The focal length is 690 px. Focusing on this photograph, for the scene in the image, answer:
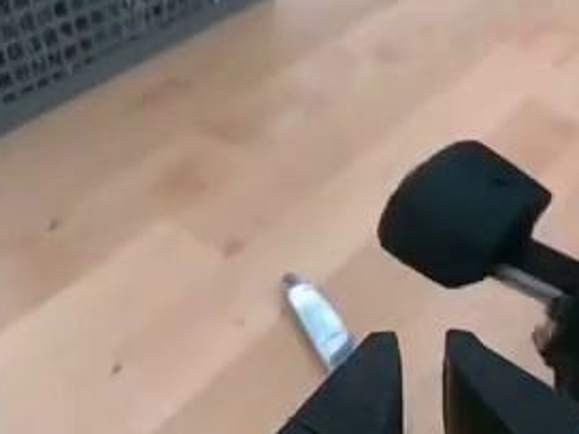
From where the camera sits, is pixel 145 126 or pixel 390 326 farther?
pixel 145 126

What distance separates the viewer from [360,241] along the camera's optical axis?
38.6 cm

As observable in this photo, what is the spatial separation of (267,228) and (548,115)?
220 millimetres

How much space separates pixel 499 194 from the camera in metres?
0.19

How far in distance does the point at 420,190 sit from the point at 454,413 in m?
0.11

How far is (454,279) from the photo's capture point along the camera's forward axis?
0.20 m

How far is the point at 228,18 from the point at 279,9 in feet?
0.14

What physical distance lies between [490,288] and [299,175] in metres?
0.13

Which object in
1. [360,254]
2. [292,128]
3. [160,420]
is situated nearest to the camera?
[160,420]

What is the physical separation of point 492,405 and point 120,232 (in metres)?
0.33

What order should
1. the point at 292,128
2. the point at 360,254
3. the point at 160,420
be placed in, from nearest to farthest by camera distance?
the point at 160,420 → the point at 360,254 → the point at 292,128

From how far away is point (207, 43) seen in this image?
1.663ft

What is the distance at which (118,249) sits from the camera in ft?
1.24

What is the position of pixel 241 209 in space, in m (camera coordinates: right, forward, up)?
(-0.026, 0.400, 0.004)

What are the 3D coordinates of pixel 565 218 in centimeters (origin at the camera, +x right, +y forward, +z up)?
(16.7, 40.3, -0.1)

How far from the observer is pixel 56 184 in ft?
1.34

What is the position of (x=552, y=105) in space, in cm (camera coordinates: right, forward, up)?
(18.5, 47.4, 7.9)

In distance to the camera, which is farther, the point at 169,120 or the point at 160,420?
the point at 169,120

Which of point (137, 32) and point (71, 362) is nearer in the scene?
point (71, 362)

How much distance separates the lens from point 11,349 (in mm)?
335

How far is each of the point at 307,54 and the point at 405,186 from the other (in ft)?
1.06

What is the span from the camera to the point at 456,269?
0.19m

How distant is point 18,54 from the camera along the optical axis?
1.379ft
